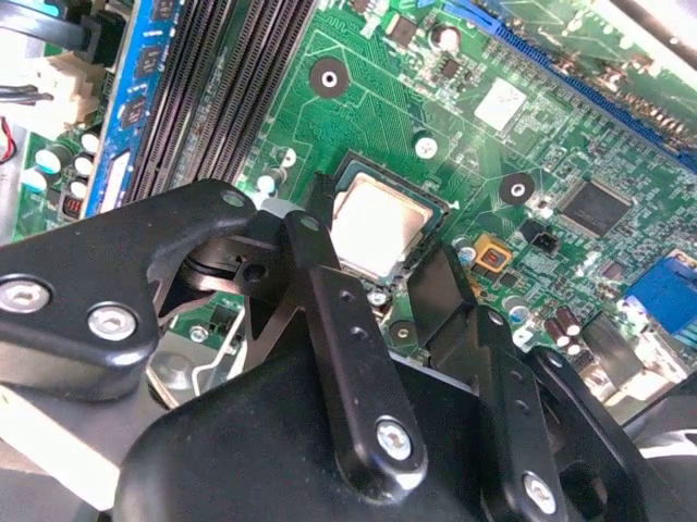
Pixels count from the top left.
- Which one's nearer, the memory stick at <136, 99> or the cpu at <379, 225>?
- Closer: the memory stick
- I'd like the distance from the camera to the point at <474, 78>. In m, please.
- Roughly 0.133 meters.
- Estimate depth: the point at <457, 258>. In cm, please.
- I'd estimate 15.2 centimeters.
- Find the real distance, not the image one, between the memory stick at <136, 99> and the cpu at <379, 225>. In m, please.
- 0.084 meters
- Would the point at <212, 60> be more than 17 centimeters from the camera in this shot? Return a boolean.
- false
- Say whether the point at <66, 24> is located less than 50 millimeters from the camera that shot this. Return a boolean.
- false
